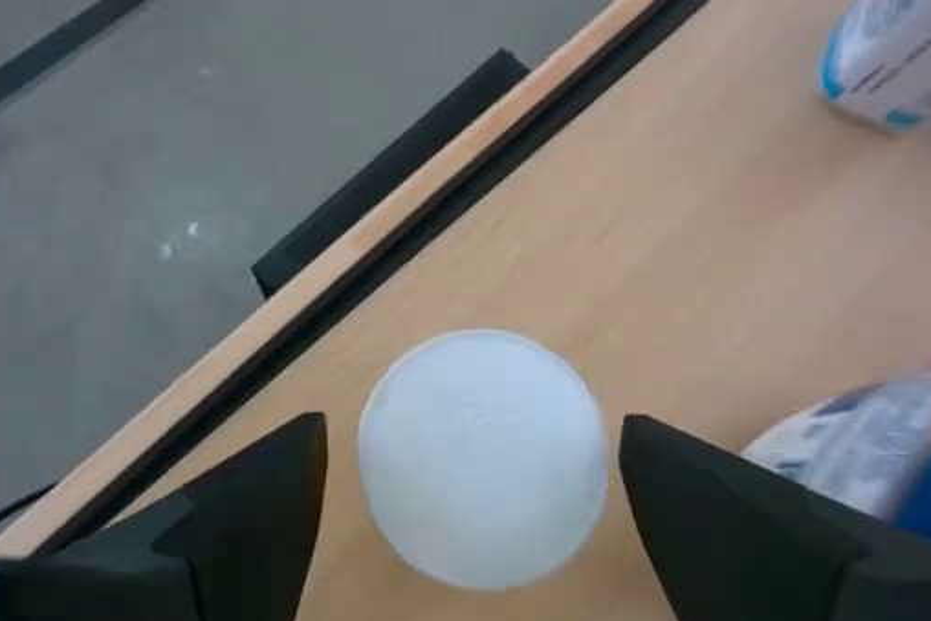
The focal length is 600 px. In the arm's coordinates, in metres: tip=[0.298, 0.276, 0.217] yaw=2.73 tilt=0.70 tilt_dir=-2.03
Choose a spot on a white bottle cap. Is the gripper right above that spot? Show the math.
White bottle cap: at (484, 455)
Where the gripper would land: (477, 438)
Offset right in the image ≈ 0.001 m
Offset up in the image ≈ -0.004 m
Image right, in the arm's axes = (cos(yaw), sin(yaw)) = (cos(2.73), sin(2.73)) = (-0.916, 0.400)
Image up, in the arm's axes = (-sin(yaw), cos(yaw)) = (-0.400, -0.916)
Move = offset right × image right + offset up × image up = 0.001 × (-0.916, 0.400) + (-0.004) × (-0.400, -0.916) = (0.001, 0.004) m
Target = tip + move = (0.298, 0.276) + (0.001, 0.004) = (0.299, 0.280) m
Length of the move = √(0.001² + 0.004²) = 0.004 m
Lined up (within 0.02 m)? 0.004 < 0.02, so yes
